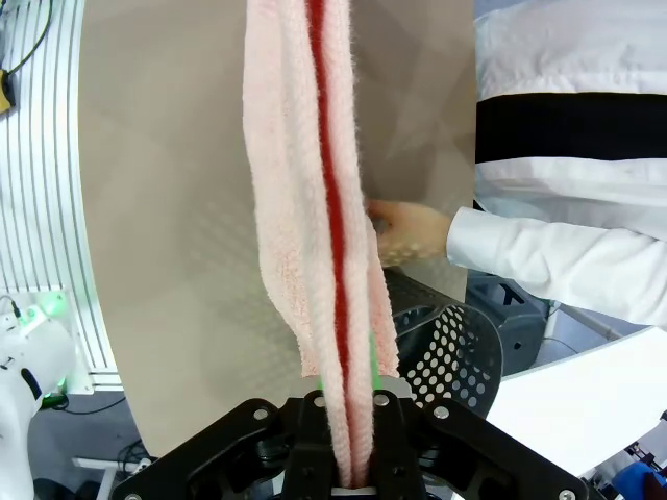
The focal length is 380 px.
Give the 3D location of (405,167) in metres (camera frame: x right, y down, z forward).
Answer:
(0.106, -0.133, 0.540)

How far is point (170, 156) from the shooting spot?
0.466m

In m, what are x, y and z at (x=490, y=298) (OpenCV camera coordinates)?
(0.671, 0.180, 1.523)

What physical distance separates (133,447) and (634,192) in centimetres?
217.1

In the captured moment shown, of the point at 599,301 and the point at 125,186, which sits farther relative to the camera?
the point at 125,186

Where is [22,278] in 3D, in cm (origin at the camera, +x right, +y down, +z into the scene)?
(-63.2, 4.4, 57.4)

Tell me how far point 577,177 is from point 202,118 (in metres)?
0.484

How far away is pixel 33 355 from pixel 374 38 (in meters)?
0.766

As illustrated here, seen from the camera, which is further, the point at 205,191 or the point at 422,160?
the point at 422,160

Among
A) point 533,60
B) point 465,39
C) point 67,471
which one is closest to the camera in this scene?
point 533,60

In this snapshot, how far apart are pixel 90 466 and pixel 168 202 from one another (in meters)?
1.971

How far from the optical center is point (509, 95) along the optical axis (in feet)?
1.515

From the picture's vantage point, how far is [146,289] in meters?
0.507

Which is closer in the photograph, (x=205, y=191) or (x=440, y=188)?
(x=205, y=191)

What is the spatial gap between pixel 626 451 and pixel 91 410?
10.780 feet

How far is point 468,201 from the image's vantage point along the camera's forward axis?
579 millimetres

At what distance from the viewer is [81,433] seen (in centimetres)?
152.5

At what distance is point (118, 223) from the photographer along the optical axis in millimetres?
473

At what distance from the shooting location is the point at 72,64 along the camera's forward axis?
498 mm

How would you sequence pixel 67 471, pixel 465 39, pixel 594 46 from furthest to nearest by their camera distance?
pixel 67 471 > pixel 465 39 > pixel 594 46

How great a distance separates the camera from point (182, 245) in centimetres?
50.3

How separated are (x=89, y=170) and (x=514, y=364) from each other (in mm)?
1469

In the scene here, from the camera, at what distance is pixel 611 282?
33.8 centimetres
